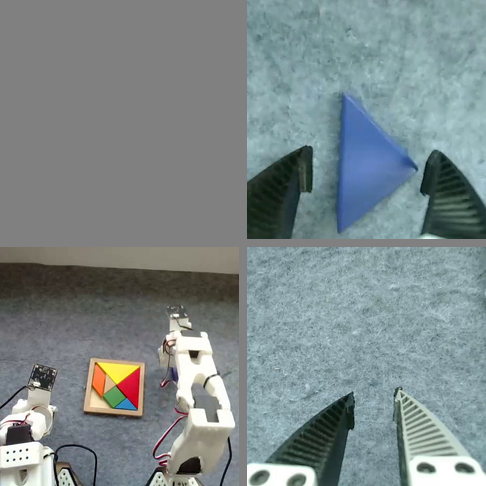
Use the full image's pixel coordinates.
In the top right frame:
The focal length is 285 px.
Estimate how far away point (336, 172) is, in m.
0.137
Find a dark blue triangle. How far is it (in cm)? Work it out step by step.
Location: (365, 167)
Endpoints: (339, 162), (415, 165)
Size in pixels = sqrt((415 - 339)^2 + (165 - 162)^2) = 76 px
Actual size: about 3.4 cm
Depth = focal length * actual size / size in pixels = 285 * 3.4 / 76 = 12.8 cm
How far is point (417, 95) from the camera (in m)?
0.130
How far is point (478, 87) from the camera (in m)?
0.129
